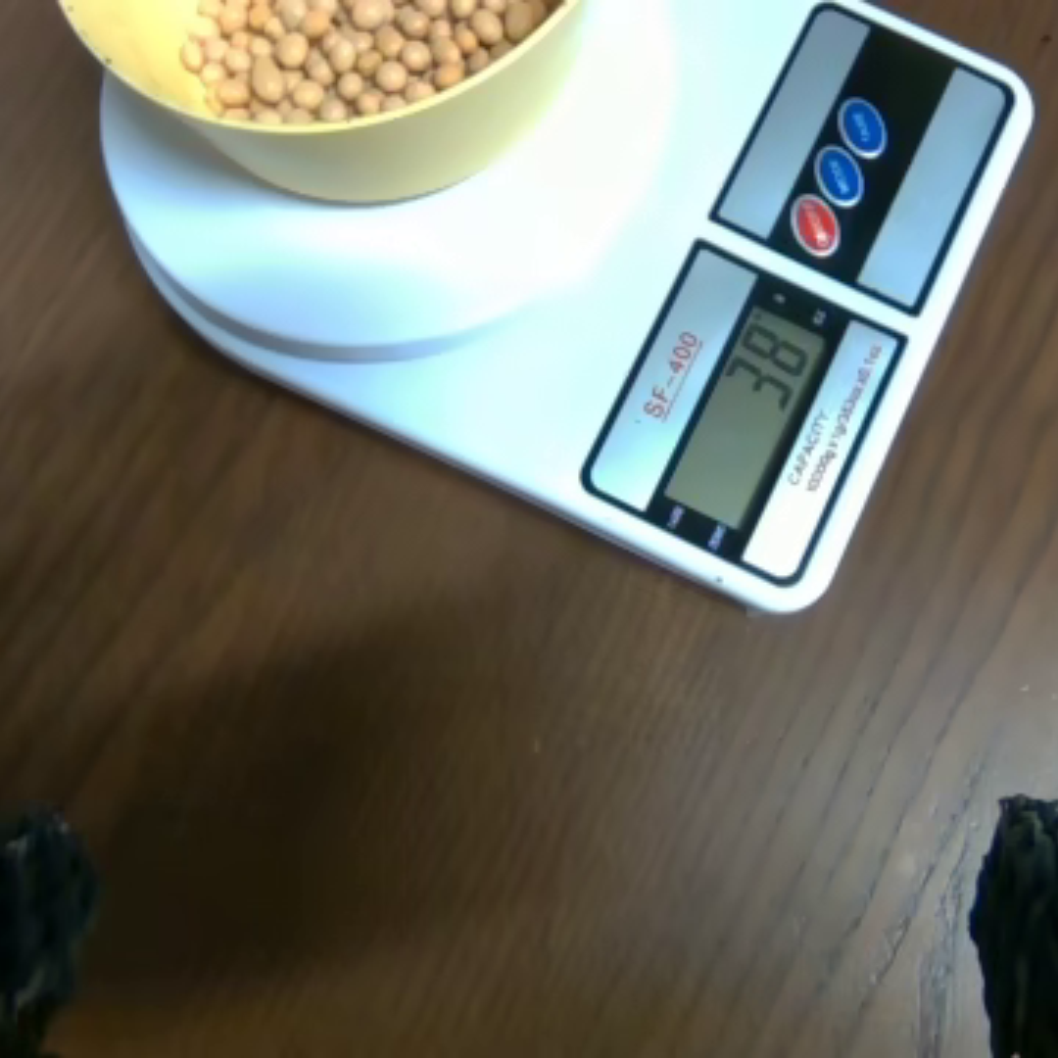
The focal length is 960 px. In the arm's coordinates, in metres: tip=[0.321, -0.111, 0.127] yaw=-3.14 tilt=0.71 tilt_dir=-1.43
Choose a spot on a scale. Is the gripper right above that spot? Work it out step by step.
Scale: at (630, 324)
Going straight down, the gripper lands at: (602, 813)
Gap right in the image ≈ 0.008 m
Gap up in the image ≈ 0.111 m
Image right, in the arm's axes = (cos(yaw), sin(yaw)) = (cos(-3.14), sin(-3.14)) = (-1.000, -0.002)
Image up, in the arm's axes = (-sin(yaw), cos(yaw)) = (0.002, -1.000)
Move = gap right · image right + gap up · image up = 0.008 · (-1.000, -0.002) + 0.111 · (0.002, -1.000) = (-0.008, -0.111) m
Target = tip + move = (0.321, -0.111) + (-0.008, -0.111) = (0.313, -0.222) m
Distance to move = √((-0.008)² + (-0.111)²) = 0.111 m
Lined up (within 0.02 m)? 0.111 ≥ 0.02, so no
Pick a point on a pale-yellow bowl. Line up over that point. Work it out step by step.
Pale-yellow bowl: at (407, 151)
Going straight down, the gripper lands at: (602, 813)
Gap right in the image ≈ -0.035 m
Gap up in the image ≈ 0.127 m
Image right, in the arm's axes = (cos(yaw), sin(yaw)) = (cos(-3.14), sin(-3.14)) = (-1.000, -0.002)
Image up, in the arm's axes = (-sin(yaw), cos(yaw)) = (0.002, -1.000)
Move = gap right · image right + gap up · image up = -0.035 · (-1.000, -0.002) + 0.127 · (0.002, -1.000) = (0.035, -0.127) m
Target = tip + move = (0.321, -0.111) + (0.035, -0.127) = (0.356, -0.238) m
Distance to move = √(0.035² + (-0.127)²) = 0.132 m
Lined up before moving (within 0.02 m)? 0.132 ≥ 0.02, so no
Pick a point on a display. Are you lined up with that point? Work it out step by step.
Display: at (774, 362)
Going straight down, the gripper lands at: (602, 813)
Gap right in the image ≈ 0.041 m
Gap up in the image ≈ 0.103 m
Image right, in the arm's axes = (cos(yaw), sin(yaw)) = (cos(-3.14), sin(-3.14)) = (-1.000, -0.002)
Image up, in the arm's axes = (-sin(yaw), cos(yaw)) = (0.002, -1.000)
Move = gap right · image right + gap up · image up = 0.041 · (-1.000, -0.002) + 0.103 · (0.002, -1.000) = (-0.041, -0.103) m
Target = tip + move = (0.321, -0.111) + (-0.041, -0.103) = (0.280, -0.214) m
Distance to move = √((-0.041)² + (-0.103)²) = 0.111 m
Lined up (within 0.02 m)? 0.111 ≥ 0.02, so no
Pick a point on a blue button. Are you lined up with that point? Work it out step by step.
Blue button: at (865, 130)
Going straight down, the gripper lands at: (602, 813)
Gap right in the image ≈ 0.066 m
Gap up in the image ≈ 0.163 m
Image right, in the arm's axes = (cos(yaw), sin(yaw)) = (cos(-3.14), sin(-3.14)) = (-1.000, -0.002)
Image up, in the arm's axes = (-sin(yaw), cos(yaw)) = (0.002, -1.000)
Move = gap right · image right + gap up · image up = 0.066 · (-1.000, -0.002) + 0.163 · (0.002, -1.000) = (-0.066, -0.163) m
Target = tip + move = (0.321, -0.111) + (-0.066, -0.163) = (0.255, -0.274) m
Distance to move = √((-0.066)² + (-0.163)²) = 0.176 m
Lined up (within 0.02 m)? 0.176 ≥ 0.02, so no
